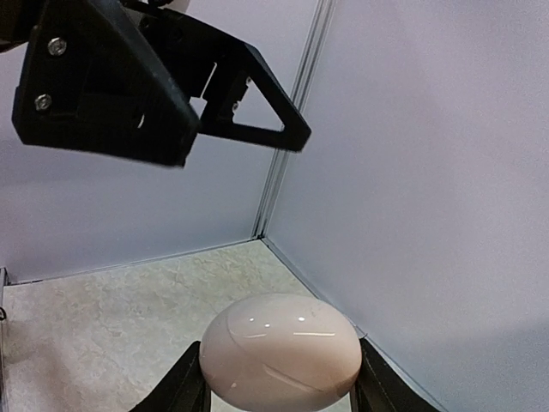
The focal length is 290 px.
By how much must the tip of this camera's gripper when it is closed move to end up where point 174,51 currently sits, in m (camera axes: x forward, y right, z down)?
(0.037, -0.053, -0.131)

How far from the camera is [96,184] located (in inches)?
20.51

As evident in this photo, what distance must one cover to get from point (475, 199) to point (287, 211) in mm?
499

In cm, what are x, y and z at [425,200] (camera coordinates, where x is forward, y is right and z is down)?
(50.6, 28.5, -0.9)

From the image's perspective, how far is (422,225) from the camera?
0.52m

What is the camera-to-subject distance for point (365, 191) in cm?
61.3

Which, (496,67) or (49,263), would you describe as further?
(49,263)

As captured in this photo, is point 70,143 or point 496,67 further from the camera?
point 496,67

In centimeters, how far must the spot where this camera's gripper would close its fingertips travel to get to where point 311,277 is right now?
69.4

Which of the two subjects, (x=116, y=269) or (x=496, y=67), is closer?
(x=496, y=67)

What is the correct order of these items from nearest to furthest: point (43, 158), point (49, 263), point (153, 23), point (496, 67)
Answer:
point (153, 23) < point (496, 67) < point (43, 158) < point (49, 263)

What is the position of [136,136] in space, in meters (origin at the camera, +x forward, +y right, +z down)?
(0.069, -0.036, -0.018)

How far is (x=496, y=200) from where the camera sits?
1.312ft

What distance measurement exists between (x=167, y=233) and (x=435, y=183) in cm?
61.7

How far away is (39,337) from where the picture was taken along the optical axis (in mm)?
377

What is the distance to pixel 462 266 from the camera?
45.5 centimetres

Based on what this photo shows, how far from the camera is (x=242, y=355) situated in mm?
67

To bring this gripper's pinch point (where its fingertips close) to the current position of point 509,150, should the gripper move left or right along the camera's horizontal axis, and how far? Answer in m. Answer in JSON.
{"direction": "right", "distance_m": 0.386}

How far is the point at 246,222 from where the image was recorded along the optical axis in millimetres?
863

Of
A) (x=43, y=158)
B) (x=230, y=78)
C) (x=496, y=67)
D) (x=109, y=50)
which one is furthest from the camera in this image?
(x=43, y=158)

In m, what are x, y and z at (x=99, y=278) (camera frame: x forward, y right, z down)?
(0.554, -0.391, 0.163)

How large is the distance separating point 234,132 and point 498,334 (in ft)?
1.85

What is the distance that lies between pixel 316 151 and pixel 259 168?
167 millimetres

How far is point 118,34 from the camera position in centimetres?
6.0

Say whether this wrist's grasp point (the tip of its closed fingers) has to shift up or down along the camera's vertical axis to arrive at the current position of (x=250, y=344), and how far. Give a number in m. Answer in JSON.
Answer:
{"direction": "up", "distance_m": 0.017}

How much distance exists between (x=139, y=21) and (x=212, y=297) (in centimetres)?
59.2
